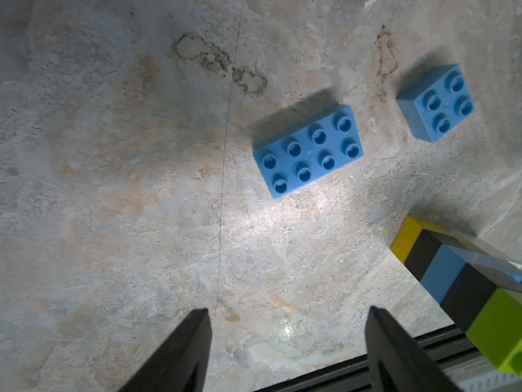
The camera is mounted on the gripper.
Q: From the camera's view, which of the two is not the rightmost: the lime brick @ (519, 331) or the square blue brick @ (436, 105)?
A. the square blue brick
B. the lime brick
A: A
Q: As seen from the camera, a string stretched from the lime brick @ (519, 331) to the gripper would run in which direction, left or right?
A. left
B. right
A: A
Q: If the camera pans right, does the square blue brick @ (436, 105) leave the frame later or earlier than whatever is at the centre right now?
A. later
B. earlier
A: A
